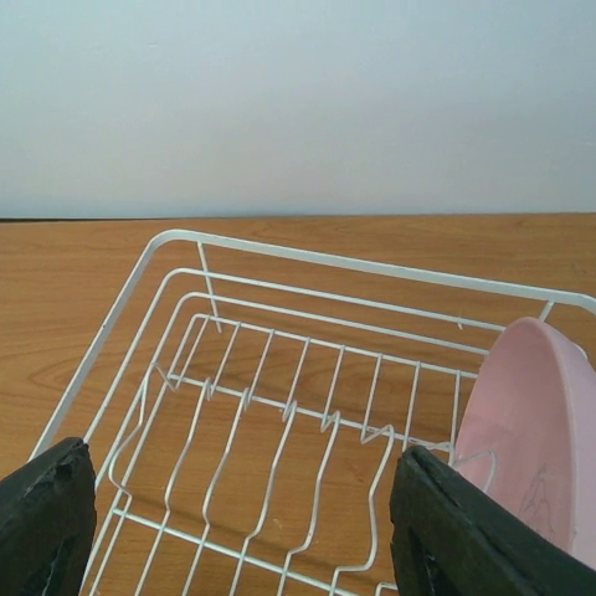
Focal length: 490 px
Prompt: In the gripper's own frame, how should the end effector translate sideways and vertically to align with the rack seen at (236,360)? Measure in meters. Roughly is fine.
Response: 0.01 m to the left; 0.18 m down

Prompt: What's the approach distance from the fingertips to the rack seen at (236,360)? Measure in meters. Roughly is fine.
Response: 0.28 m

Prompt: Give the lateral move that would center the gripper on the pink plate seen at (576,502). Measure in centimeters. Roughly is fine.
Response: 11 cm to the right

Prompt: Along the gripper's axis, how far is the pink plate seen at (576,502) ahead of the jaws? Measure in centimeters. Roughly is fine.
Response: 4 cm

